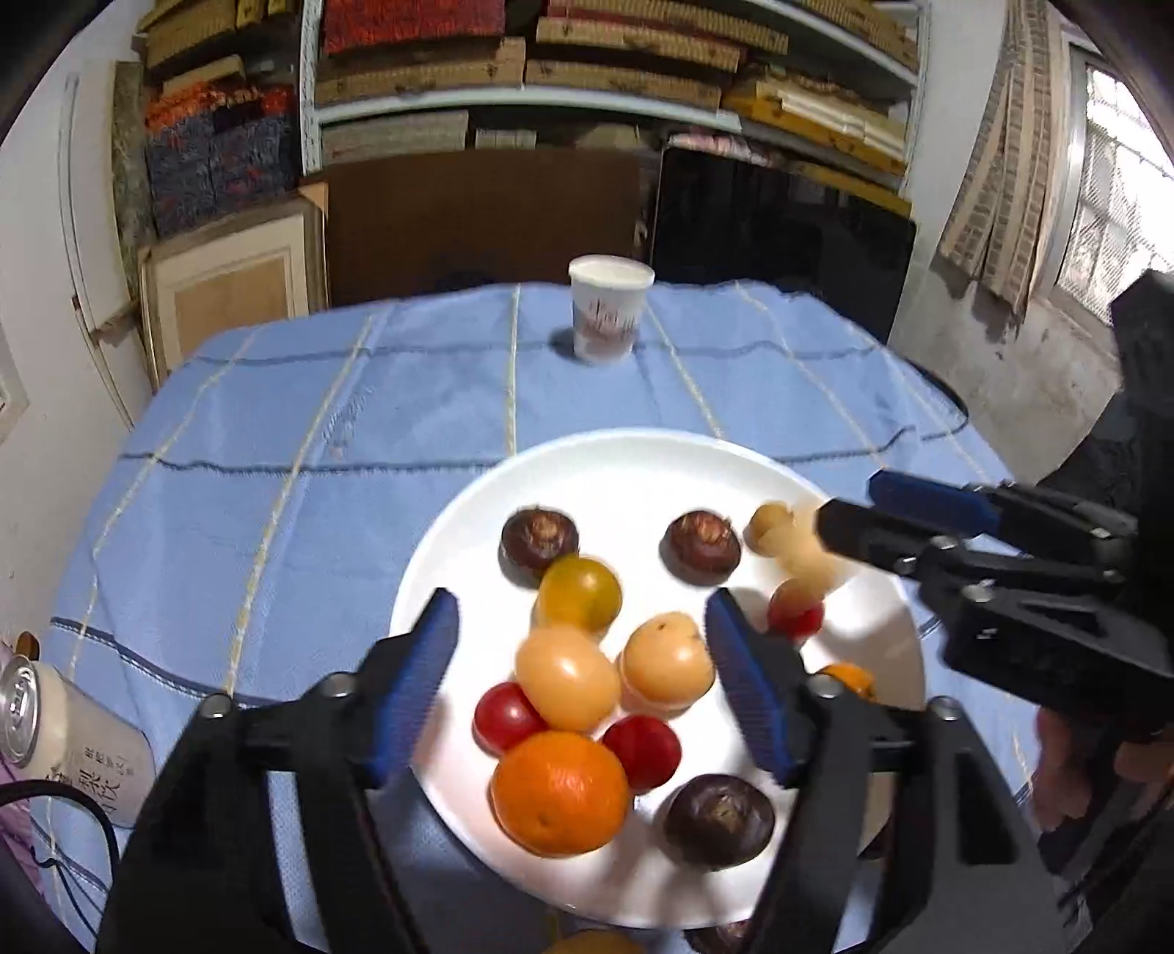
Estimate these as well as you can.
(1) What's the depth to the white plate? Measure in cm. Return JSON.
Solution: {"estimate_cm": 26.1}
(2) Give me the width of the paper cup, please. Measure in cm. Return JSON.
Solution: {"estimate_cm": 6.1}
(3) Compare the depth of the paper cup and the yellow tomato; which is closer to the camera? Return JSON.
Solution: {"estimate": "yellow tomato"}
